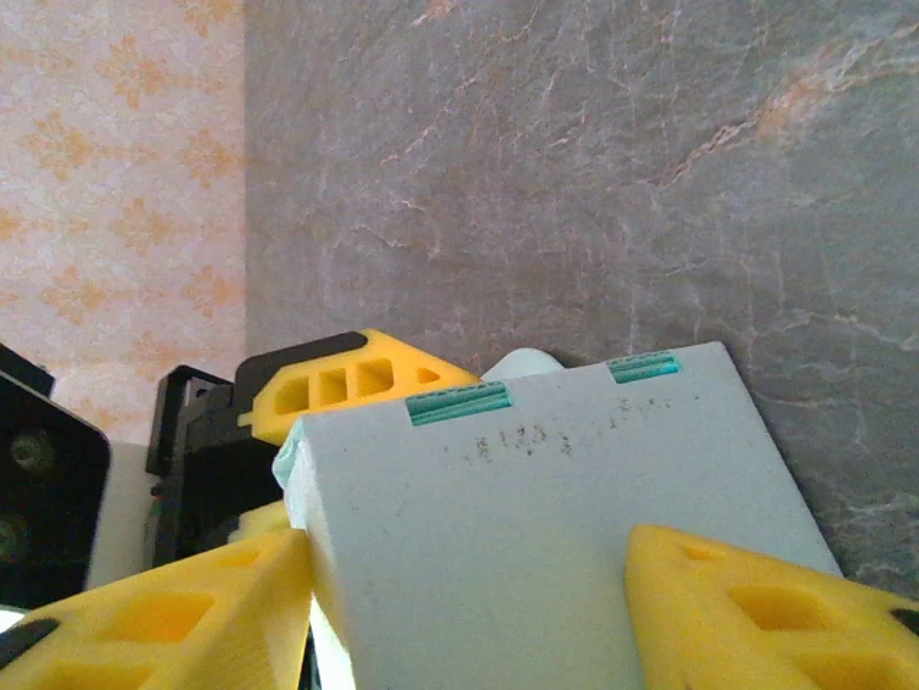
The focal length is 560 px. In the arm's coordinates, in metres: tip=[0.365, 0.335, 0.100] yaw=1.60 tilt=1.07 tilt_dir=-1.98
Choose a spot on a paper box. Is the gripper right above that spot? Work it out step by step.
Paper box: pixel (533, 488)
Where the gripper would land: (467, 551)
Offset right in the image ≈ 0.003 m
Offset up in the image ≈ 0.010 m
Image right, in the arm's axes = (cos(yaw), sin(yaw)) = (cos(1.60), sin(1.60)) = (-0.029, 1.000)
Image up, in the arm's axes = (-sin(yaw), cos(yaw)) = (-1.000, -0.029)
Move = offset right × image right + offset up × image up = 0.003 × (-0.029, 1.000) + 0.010 × (-1.000, -0.029) = (-0.010, 0.003) m
New position = tip + move = (0.365, 0.335) + (-0.010, 0.003) = (0.355, 0.338) m
Length of the move = √((-0.010)² + 0.003²) = 0.010 m
Lined up (within 0.02 m)? 0.010 < 0.02, so yes
